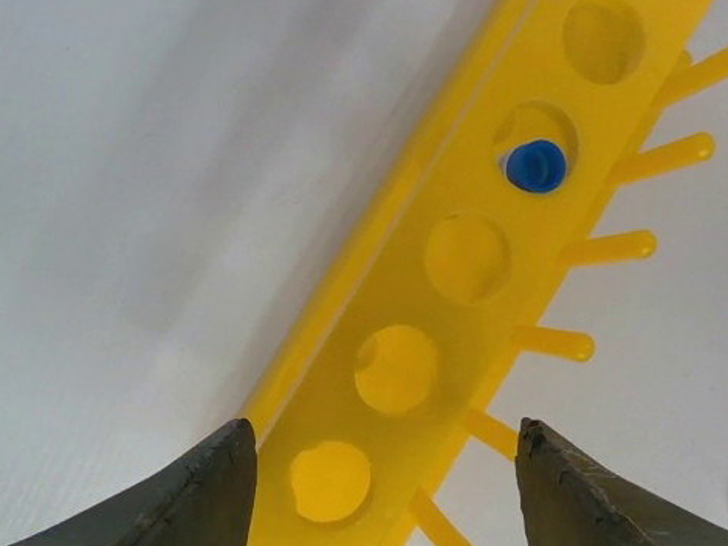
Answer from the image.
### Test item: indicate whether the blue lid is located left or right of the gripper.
Aligning the TCP with the blue lid requires a shift to the right.

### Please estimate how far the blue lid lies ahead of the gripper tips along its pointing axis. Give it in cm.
In the pointing direction, the distance still to close between the jaws and the blue lid is 6.2cm.

